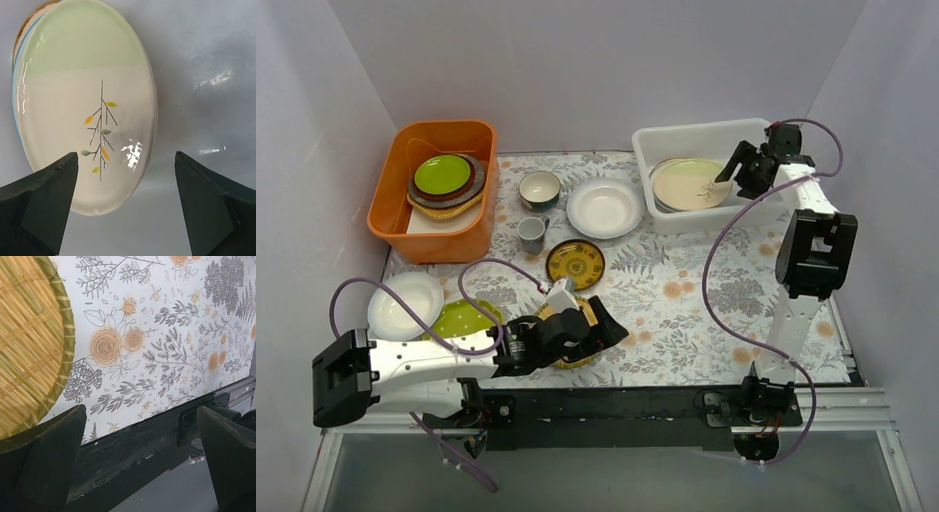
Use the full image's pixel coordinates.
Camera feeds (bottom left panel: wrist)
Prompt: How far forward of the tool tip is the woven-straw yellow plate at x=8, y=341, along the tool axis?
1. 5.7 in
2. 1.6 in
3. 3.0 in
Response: 2

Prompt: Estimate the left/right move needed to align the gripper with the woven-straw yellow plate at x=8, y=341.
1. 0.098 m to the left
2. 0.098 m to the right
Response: 1

